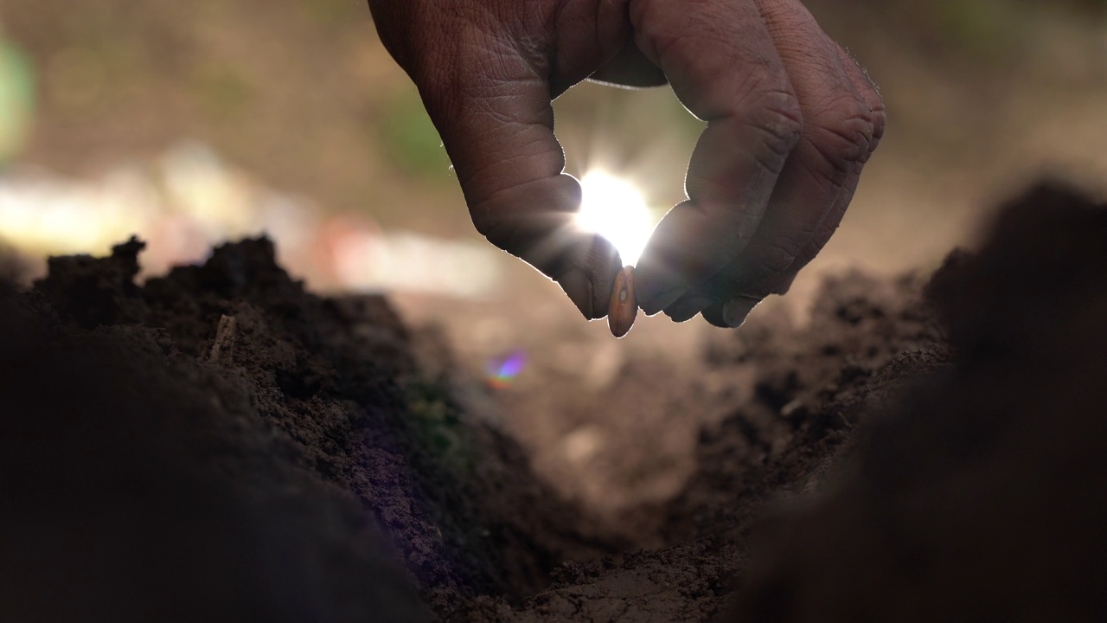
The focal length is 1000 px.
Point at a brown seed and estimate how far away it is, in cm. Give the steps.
Location: (623, 303)
Edge pixels: (617, 336), (627, 266)
Span in the image = sqrt((627 - 617)^2 + (336 - 266)^2) = 71 px
Actual span: about 1.5 cm
Distance from the camera = focal length * actual span / span in the image = 1000 * 1.5 / 71 = 21.1 cm
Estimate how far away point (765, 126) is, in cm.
19.2
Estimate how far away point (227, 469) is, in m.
0.147
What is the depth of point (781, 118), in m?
0.192
